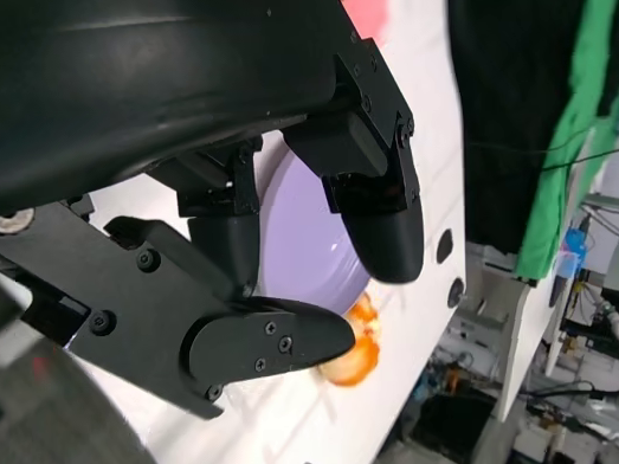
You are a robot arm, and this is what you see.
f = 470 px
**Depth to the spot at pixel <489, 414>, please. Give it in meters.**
2.595 meters

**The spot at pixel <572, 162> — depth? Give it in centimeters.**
92.8 centimeters

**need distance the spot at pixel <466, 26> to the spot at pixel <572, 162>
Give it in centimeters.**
36.3 centimeters

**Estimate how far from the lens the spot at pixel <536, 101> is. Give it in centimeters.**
83.3 centimeters

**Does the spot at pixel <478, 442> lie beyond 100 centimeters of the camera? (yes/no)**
yes

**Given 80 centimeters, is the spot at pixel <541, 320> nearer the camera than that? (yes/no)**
no

